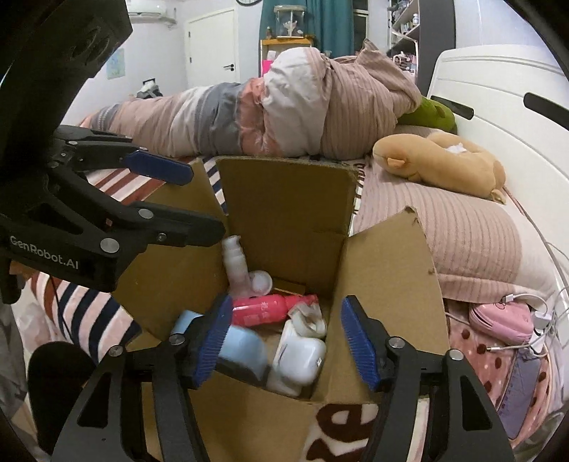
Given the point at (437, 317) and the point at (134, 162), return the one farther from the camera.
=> the point at (134, 162)
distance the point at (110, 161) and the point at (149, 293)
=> 10.3cm
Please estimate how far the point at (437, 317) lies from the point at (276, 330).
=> 18.5cm
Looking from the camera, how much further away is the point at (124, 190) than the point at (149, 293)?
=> 37.5cm
